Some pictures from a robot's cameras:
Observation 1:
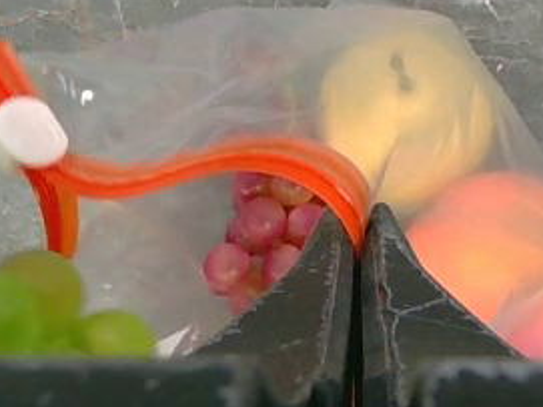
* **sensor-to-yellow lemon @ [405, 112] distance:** 0.35 m
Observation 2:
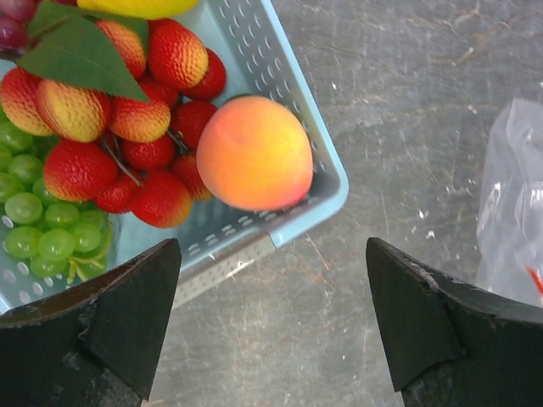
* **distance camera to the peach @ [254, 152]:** 0.19 m
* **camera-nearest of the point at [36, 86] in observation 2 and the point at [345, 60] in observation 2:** The point at [36, 86] in observation 2
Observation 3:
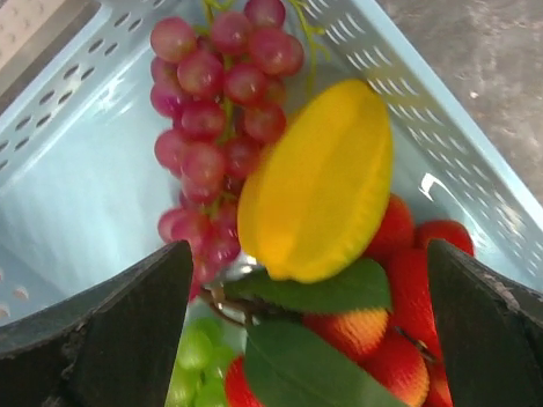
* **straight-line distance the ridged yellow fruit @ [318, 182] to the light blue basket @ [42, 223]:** 0.15 m
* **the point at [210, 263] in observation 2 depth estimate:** 0.20 m
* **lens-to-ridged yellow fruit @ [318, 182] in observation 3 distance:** 0.17 m
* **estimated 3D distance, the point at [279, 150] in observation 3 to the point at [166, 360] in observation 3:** 0.08 m
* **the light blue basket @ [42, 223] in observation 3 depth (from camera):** 0.24 m
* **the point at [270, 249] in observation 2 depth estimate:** 0.21 m
